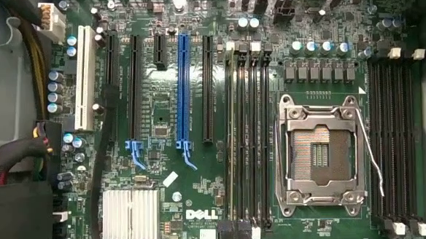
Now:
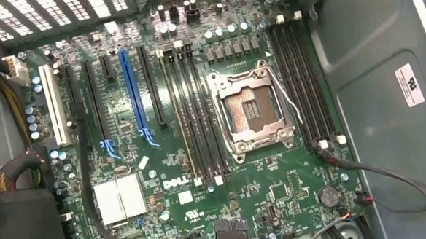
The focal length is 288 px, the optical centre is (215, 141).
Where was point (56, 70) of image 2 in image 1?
[99, 35]
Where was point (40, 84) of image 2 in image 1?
[75, 47]
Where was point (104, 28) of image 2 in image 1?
[170, 0]
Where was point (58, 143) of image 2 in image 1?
[76, 127]
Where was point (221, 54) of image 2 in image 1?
[304, 74]
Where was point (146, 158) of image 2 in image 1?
[174, 175]
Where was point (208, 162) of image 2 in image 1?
[249, 203]
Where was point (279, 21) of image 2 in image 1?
[392, 55]
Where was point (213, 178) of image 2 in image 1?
[248, 226]
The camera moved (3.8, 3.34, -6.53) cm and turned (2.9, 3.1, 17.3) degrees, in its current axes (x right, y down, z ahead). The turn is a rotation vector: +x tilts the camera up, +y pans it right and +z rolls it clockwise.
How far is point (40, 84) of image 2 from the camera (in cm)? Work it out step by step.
In image 1: (75, 47)
Lens distortion: small
Corrected for the turn = (75, 47) rotated by (-2.9, -3.1, -17.3) degrees = (37, 109)
Shift in y = 109 - 84 = 25 px
Pixels from centre = 109 - 141 = -32 px
Depth = (focal length * move down - pixels from centre * move ahead) / shift = (288 * 3.34 - (-32) * (-6.53)) / 25 = (961.92 - 208.96) / 25 = 752.96 / 25 = 30.1 cm
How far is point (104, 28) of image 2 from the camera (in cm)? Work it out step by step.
In image 1: (170, 0)
Lens distortion: small
Corrected for the turn = (170, 0) rotated by (-2.9, -3.1, -17.3) degrees = (118, 37)
Shift in x = 118 - 104 = 14 px
Pixels from centre = 118 - 215 = -97 px
Depth = (focal length * move right - pixels from centre * move ahead) / shift = (288 * 3.8 - (-97) * (-6.53)) / 14 = (1094.4 - 633.41) / 14 = 460.99 / 14 = 32.9 cm
